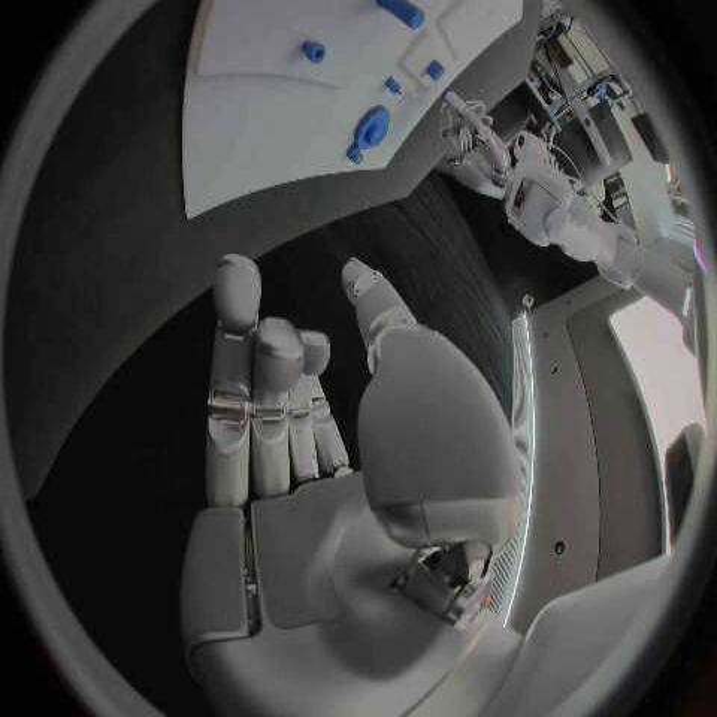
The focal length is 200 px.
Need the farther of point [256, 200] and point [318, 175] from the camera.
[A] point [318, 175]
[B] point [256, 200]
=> [A] point [318, 175]
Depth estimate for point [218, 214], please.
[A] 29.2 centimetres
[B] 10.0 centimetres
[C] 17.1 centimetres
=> [C] 17.1 centimetres
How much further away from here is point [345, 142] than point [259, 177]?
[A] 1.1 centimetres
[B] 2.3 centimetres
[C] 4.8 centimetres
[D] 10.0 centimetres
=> [C] 4.8 centimetres
